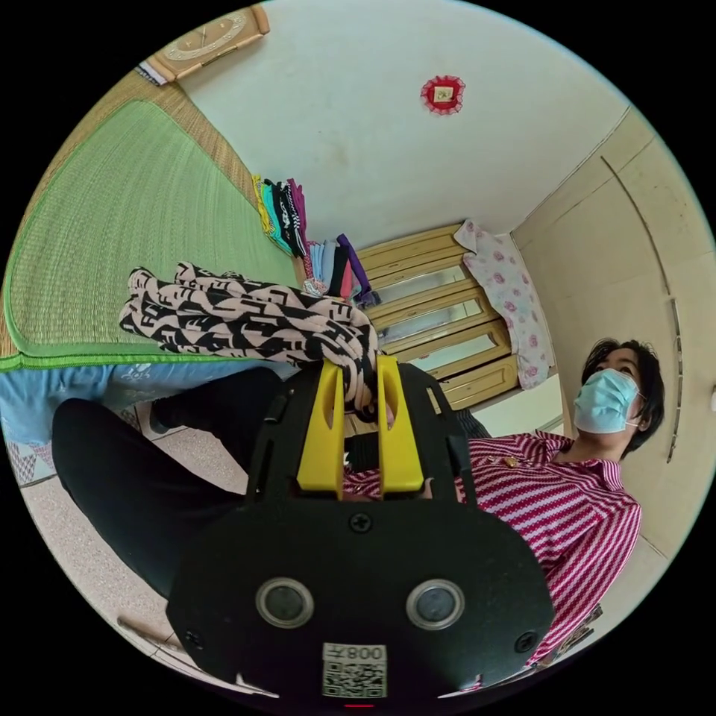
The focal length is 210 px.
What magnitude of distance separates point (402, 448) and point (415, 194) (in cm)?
192.4

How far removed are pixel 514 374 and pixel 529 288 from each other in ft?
3.204

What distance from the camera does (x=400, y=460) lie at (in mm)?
68

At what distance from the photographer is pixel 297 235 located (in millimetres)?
903

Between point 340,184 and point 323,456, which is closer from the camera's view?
point 323,456

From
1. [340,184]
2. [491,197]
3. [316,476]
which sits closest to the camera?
[316,476]

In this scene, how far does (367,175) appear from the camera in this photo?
1048mm

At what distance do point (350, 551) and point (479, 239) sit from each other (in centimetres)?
251.9

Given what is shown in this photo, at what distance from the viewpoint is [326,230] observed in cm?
153.6

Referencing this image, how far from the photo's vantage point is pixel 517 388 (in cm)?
182.6

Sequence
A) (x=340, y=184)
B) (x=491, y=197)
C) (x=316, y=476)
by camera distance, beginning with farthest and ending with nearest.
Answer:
(x=491, y=197) → (x=340, y=184) → (x=316, y=476)

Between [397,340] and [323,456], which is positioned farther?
[397,340]

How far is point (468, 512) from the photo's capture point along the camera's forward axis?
4.6 cm

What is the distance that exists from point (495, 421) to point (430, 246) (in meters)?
1.899

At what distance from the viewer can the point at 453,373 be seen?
1887mm

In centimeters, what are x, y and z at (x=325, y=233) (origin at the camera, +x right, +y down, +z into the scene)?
(-30.7, -112.4, 157.7)

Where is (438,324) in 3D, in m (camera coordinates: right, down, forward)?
(0.761, -0.387, 1.961)

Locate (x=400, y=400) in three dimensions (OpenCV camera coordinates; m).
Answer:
(0.018, 0.016, 0.091)

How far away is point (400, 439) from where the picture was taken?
75 mm

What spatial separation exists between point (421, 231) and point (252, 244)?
185.6cm

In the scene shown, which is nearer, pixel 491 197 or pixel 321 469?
pixel 321 469

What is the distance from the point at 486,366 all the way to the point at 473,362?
0.148 meters

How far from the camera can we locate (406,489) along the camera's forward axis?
6.2 cm
